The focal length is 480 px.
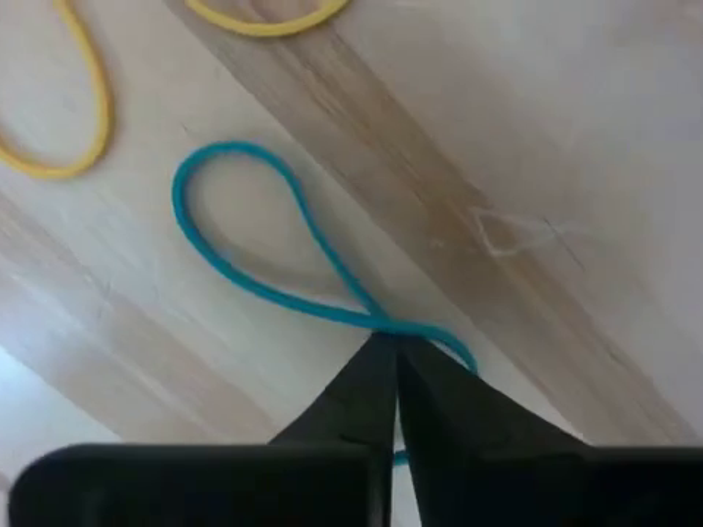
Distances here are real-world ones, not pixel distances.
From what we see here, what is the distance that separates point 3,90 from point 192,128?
3.8 centimetres

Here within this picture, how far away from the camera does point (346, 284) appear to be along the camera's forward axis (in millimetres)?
106

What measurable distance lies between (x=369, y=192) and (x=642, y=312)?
66mm

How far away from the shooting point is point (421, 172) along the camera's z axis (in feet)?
0.317

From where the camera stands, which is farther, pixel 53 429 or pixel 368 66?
pixel 53 429

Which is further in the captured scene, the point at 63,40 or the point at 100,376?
the point at 100,376

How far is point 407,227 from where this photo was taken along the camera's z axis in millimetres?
100

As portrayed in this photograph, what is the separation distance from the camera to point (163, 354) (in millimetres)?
112

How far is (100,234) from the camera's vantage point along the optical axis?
0.103 m

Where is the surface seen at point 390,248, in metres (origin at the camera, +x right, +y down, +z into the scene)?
(0.008, -0.003, 0.102)

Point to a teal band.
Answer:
(182, 191)

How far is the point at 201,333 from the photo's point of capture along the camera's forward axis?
0.110m

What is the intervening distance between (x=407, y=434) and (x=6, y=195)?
3.83 inches

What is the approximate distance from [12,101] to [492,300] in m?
0.107

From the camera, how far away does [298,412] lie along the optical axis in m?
0.116

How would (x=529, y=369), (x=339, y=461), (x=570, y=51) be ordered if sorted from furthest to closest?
(x=529, y=369) > (x=570, y=51) > (x=339, y=461)

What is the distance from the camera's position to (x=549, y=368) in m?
0.110

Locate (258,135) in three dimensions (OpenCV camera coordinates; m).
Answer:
(-0.019, -0.026, 0.095)
